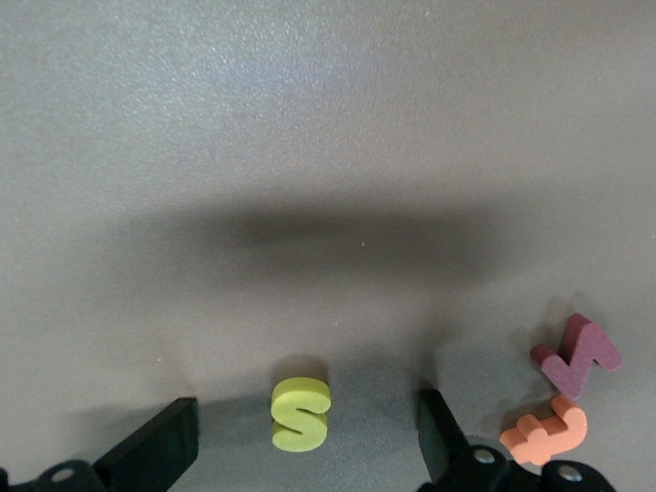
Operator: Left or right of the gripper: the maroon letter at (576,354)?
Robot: right
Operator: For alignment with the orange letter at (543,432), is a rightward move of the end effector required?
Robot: yes
